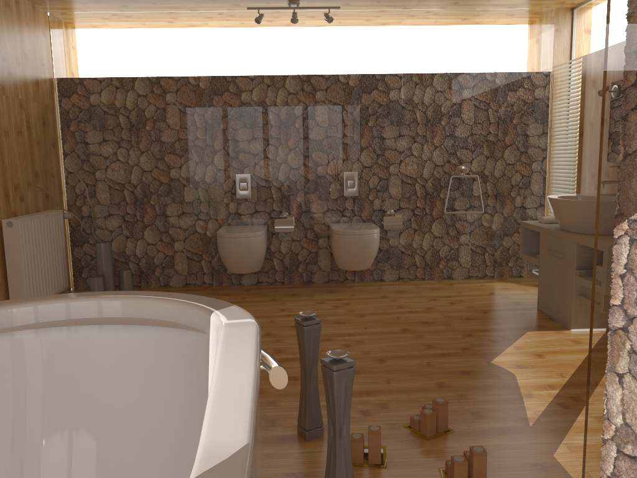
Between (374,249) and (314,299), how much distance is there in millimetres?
593

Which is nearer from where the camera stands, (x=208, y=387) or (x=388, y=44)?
(x=208, y=387)

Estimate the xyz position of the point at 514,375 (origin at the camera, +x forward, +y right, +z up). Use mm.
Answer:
(2637, 935, -653)

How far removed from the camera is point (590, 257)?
3.22 m

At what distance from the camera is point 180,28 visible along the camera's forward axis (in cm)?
432

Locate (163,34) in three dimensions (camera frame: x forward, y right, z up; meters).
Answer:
(4.32, -1.21, 1.60)

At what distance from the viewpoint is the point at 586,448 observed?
1677mm

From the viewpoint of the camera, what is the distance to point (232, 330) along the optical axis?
3.81ft

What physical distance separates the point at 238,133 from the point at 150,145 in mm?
715

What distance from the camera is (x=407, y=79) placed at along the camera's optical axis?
444cm

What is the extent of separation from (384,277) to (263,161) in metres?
1.40

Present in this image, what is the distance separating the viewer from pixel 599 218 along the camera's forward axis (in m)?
1.58

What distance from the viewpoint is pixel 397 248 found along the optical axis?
4640 millimetres

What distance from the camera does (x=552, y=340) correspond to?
3.13 m

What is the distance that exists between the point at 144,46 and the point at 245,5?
2.83 ft

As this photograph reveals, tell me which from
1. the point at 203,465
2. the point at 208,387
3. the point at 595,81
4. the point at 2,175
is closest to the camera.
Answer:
the point at 203,465

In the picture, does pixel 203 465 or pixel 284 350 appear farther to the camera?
pixel 284 350

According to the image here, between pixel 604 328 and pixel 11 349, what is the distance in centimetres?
159

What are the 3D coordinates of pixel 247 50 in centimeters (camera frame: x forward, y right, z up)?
(436, -56, 149)

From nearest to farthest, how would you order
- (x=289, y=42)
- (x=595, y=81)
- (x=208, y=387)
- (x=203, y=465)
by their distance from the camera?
(x=203, y=465)
(x=208, y=387)
(x=595, y=81)
(x=289, y=42)

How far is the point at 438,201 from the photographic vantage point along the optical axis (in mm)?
4597

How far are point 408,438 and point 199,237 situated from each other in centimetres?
292

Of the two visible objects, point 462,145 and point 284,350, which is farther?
point 462,145
